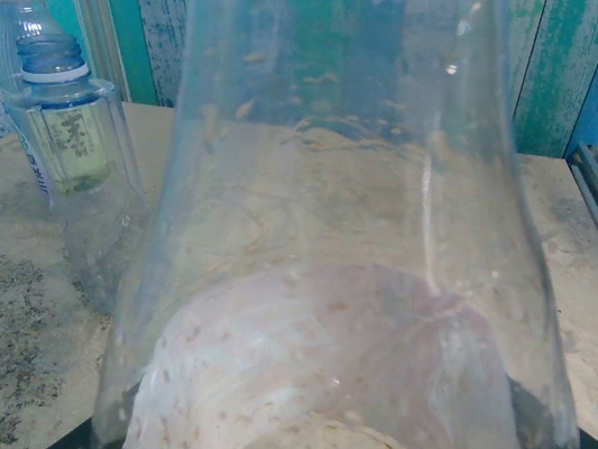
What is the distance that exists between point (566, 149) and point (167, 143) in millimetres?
545

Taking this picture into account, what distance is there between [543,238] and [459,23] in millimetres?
291

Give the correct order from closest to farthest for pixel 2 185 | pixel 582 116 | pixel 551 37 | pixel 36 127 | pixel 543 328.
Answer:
pixel 36 127, pixel 543 328, pixel 2 185, pixel 551 37, pixel 582 116

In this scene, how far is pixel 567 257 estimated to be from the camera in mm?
377

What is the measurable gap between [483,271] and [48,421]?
0.31 metres

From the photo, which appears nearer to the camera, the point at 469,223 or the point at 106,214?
the point at 106,214

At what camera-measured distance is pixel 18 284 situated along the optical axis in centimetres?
34.8

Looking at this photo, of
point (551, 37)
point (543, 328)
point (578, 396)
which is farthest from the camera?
point (551, 37)

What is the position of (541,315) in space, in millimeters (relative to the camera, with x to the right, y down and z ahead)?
(181, 68, 316)

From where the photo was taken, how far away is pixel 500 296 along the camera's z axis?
32.9cm

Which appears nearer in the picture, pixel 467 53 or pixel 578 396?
pixel 578 396

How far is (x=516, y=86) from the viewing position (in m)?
0.57

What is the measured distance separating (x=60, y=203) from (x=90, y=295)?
0.260ft

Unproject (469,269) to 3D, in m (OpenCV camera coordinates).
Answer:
(0.135, 0.036, 0.339)

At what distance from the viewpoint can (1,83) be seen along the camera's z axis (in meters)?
0.37

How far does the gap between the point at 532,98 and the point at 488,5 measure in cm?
13.6

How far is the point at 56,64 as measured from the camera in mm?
230

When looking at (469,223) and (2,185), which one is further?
(2,185)

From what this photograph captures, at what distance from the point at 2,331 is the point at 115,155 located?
0.16 m

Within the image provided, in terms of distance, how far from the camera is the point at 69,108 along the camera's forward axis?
23.3 centimetres

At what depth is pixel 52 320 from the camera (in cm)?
31.6

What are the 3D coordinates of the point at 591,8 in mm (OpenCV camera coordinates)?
(347, -256, 501)

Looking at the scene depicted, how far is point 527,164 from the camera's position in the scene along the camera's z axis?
0.53m
